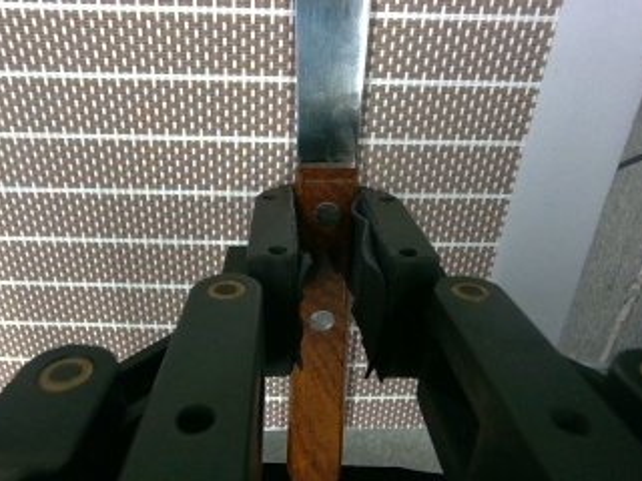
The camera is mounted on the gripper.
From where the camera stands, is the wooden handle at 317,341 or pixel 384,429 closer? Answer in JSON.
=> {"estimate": "wooden handle at 317,341"}
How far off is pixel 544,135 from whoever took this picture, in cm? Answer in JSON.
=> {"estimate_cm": 10.2}
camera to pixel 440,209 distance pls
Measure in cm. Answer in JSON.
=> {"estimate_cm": 10.8}
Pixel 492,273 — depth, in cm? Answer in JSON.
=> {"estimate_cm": 11.8}
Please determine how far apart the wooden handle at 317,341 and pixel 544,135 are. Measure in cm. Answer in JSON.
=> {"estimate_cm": 7.1}
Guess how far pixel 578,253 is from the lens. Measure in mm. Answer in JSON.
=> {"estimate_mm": 117}
